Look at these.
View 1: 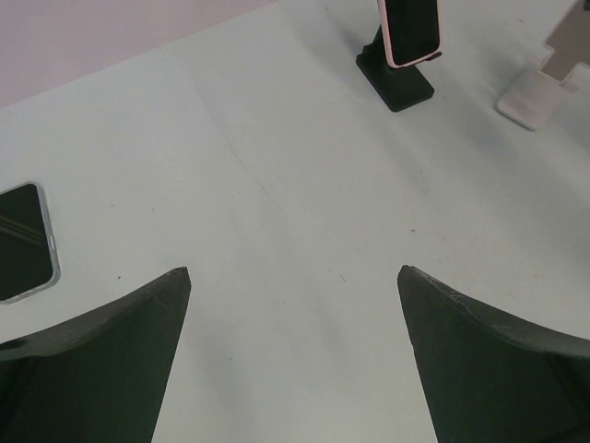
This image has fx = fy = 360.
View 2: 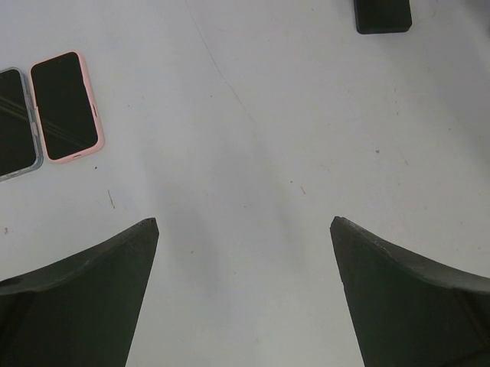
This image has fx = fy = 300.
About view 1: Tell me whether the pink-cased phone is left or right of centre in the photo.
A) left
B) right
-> B)
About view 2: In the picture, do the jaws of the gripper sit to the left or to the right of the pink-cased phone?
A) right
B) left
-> A)
